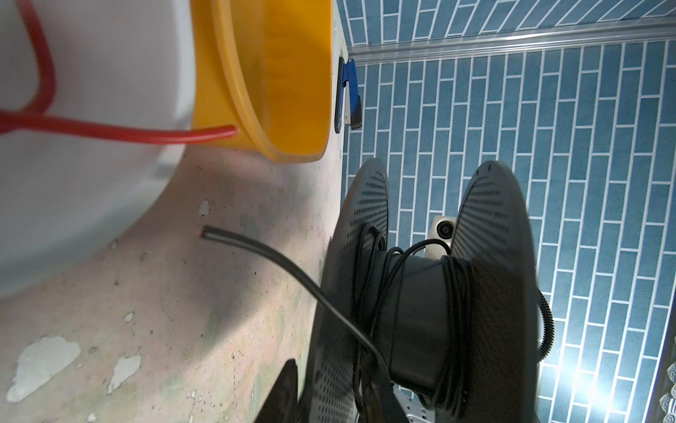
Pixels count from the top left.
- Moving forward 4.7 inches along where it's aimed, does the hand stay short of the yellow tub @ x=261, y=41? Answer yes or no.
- yes
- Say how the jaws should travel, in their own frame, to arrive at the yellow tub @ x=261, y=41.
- The fingertips will meet the yellow tub @ x=261, y=41 after a gripper-frame move of 2.3 inches to the left, 5.3 inches up and 8.0 inches forward.
